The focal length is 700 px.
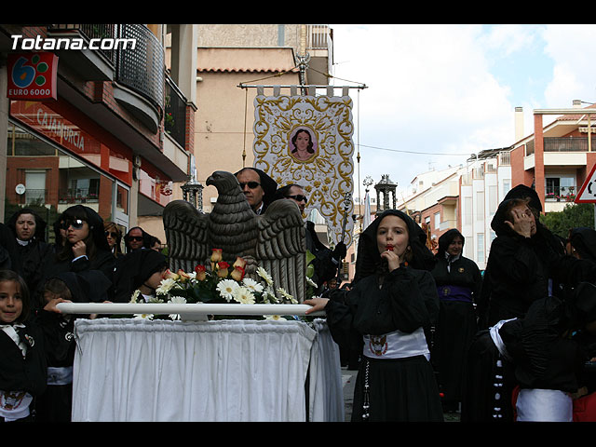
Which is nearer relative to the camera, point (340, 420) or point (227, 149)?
point (340, 420)

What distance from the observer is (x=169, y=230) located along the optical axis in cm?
437

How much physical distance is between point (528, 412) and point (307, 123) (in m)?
6.98

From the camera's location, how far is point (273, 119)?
32.1 ft

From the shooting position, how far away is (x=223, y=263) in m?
3.59

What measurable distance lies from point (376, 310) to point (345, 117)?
6753 mm

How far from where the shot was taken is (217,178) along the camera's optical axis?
4.14 metres

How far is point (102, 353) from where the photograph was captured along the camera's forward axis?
10.6 ft

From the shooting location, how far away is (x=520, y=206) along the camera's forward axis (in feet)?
16.1

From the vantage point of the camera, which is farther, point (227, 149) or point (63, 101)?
point (227, 149)

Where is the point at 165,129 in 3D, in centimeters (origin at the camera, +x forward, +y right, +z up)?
(1722, -328, 231)

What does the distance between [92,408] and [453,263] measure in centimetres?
492

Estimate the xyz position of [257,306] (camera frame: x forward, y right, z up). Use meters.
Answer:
(2.97, -0.17, -0.36)

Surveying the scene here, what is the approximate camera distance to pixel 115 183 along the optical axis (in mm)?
14875

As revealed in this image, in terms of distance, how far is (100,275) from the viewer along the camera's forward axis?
4.65m

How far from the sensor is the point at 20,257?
5.64m

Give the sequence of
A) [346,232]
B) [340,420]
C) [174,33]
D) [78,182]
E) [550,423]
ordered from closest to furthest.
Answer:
[550,423]
[340,420]
[346,232]
[78,182]
[174,33]

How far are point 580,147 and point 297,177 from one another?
42.4 m

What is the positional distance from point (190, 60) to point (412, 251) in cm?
1710

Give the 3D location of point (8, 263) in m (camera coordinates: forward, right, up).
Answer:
(5.04, -2.09, -0.29)

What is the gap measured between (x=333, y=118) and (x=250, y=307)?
714cm

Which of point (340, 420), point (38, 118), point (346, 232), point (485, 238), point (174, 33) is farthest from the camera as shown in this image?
point (485, 238)

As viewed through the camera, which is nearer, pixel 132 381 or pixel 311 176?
pixel 132 381
